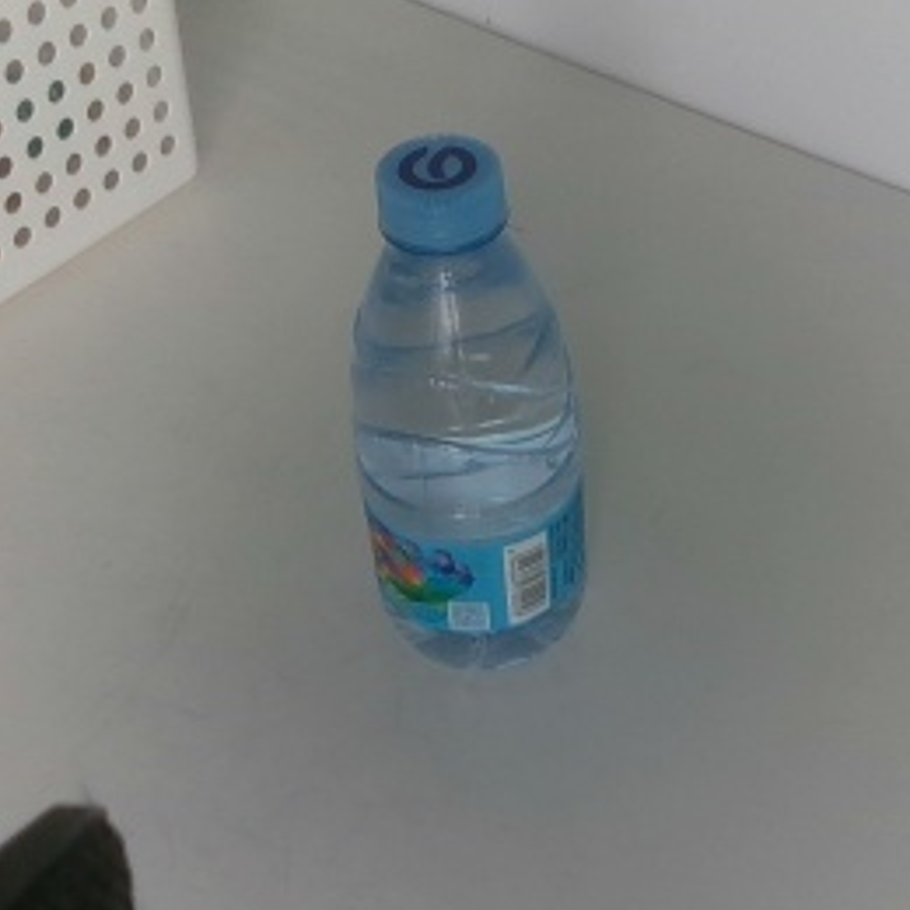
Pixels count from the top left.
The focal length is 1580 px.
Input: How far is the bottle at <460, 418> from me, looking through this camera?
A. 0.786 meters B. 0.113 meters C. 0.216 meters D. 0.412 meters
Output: D. 0.412 meters
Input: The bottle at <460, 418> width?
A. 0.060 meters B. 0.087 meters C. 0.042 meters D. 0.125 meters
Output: A. 0.060 meters
